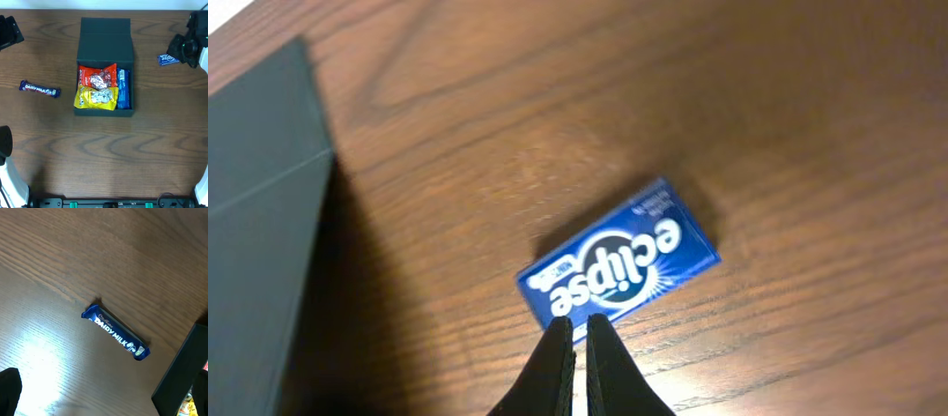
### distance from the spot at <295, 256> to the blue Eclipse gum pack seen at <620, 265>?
About 16.6 centimeters

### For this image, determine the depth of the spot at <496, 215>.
About 18.8 centimeters

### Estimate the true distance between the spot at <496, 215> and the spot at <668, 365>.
About 10.6 centimeters

